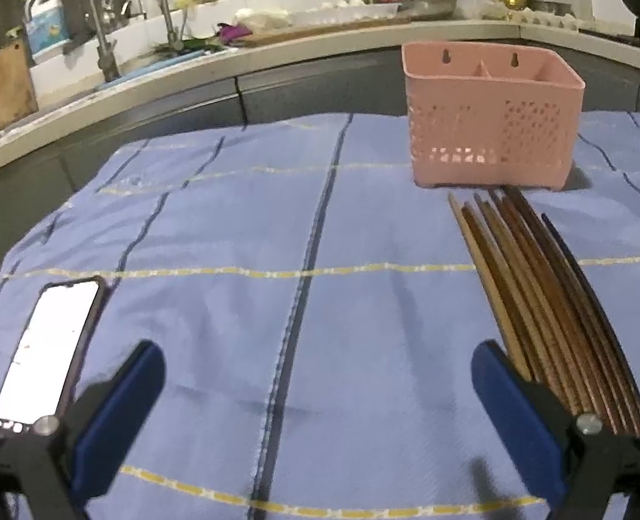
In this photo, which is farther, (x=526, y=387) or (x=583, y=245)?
(x=583, y=245)

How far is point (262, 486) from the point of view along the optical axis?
15.3cm

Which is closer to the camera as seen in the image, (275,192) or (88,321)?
(88,321)

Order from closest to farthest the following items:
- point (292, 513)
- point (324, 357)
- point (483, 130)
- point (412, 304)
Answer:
point (292, 513), point (324, 357), point (412, 304), point (483, 130)

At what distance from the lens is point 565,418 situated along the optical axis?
0.068 metres

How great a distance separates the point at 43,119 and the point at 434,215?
0.736 metres

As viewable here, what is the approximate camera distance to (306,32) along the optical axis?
679 mm

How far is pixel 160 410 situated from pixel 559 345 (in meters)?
0.228

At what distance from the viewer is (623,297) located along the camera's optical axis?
0.195m

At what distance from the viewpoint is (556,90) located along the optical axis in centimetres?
23.9

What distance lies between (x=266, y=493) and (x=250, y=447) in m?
0.026

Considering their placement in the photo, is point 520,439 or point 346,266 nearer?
point 520,439

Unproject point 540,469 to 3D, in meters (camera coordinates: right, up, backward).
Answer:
(0.049, -0.047, -0.063)

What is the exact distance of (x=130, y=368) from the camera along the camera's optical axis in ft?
0.297

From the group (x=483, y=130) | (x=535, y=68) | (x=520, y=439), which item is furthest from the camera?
(x=535, y=68)

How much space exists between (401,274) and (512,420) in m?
0.168

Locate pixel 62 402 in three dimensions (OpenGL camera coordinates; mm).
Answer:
(-166, -94, -188)

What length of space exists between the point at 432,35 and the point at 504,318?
74.4 centimetres

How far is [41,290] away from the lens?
0.269 metres

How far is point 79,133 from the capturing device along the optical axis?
57.6 cm

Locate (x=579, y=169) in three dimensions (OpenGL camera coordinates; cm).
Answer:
(27.5, 9.3, -31.9)

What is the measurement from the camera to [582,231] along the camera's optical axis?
0.250 metres

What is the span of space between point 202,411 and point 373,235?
6.85 inches
